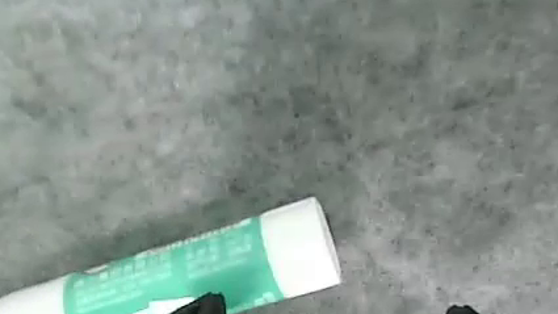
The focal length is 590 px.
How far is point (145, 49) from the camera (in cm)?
12.9
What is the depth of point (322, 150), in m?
0.13
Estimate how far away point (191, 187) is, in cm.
13.9
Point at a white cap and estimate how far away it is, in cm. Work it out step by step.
Location: (296, 230)
Opposite edges: (286, 206), (314, 291)
Span in pixels = sqrt((314 - 286)^2 + (291 - 206)^2) = 89 px
True span ≈ 1.9 cm
Distance from the camera = focal length * true span / span in pixels = 590 * 1.9 / 89 = 12.6 cm
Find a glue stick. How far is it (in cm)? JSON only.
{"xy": [276, 256], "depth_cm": 12.3}
